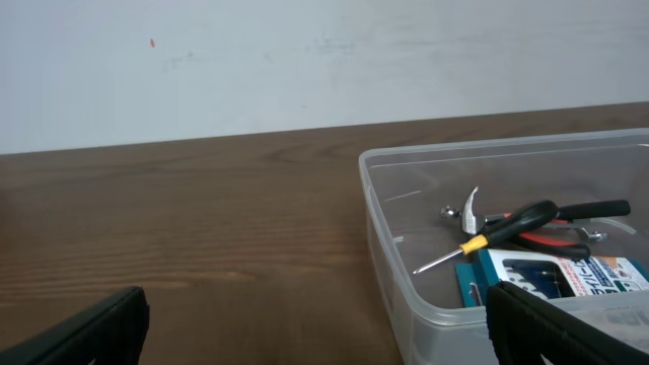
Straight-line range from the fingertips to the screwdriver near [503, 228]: 28 cm.
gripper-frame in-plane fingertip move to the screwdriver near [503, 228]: 17 cm right; 10 cm down.
